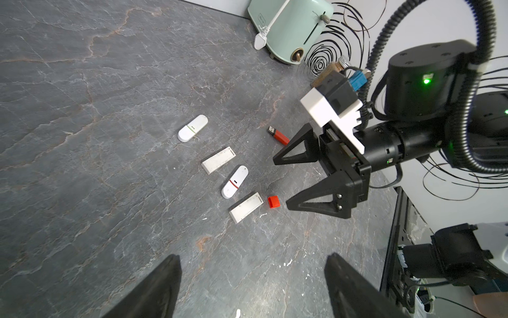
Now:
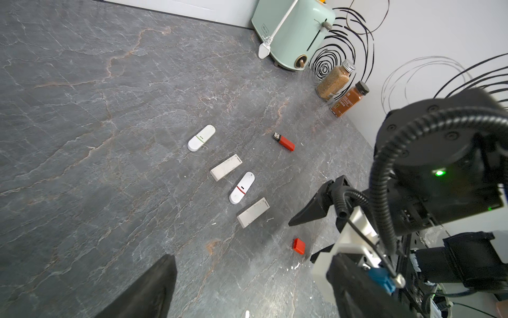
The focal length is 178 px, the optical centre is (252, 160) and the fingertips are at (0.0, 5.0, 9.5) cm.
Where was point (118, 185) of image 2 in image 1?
[99, 176]
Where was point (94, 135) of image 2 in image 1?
[72, 120]
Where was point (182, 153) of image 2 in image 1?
[171, 143]
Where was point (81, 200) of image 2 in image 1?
[55, 191]
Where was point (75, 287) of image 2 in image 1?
[46, 288]
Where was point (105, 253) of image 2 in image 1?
[83, 250]
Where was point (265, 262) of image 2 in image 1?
[258, 259]
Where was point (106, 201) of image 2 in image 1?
[84, 193]
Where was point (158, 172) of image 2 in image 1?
[145, 162]
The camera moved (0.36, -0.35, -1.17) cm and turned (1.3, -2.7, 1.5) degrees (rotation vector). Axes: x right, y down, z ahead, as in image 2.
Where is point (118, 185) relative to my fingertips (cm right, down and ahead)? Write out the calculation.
Match in image 1: (99, 176)
Lens distortion: small
Without the rotation = (99, 176) rotated by (-1.3, 2.7, -1.5) degrees = (113, 183)
Disparity in x = 113 - 118 = -5 px, too small to triangulate
Depth: about 20.2 cm
Right of the camera: about -15.3 cm
Down from the camera: about 2.7 cm
Offset = (right, down, depth) - fingertips = (-15.3, 2.7, 20.2) - (0.0, 5.0, 9.5) = (-15.3, -2.3, 10.7) cm
Between the fingers? no
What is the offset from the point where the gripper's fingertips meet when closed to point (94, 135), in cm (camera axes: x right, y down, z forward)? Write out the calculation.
Match in image 1: (72, 120)
Lens distortion: small
Without the rotation = (72, 120) rotated by (-1.3, 2.7, -1.5) degrees = (88, 130)
Disparity in x = 88 - 94 = -6 px, too small to triangulate
Depth: about 21.3 cm
Right of the camera: about -19.0 cm
Down from the camera: about -2.8 cm
Offset = (right, down, depth) - fingertips = (-19.0, -2.8, 21.3) - (0.0, 5.0, 9.5) = (-19.0, -7.8, 11.8) cm
Between the fingers? no
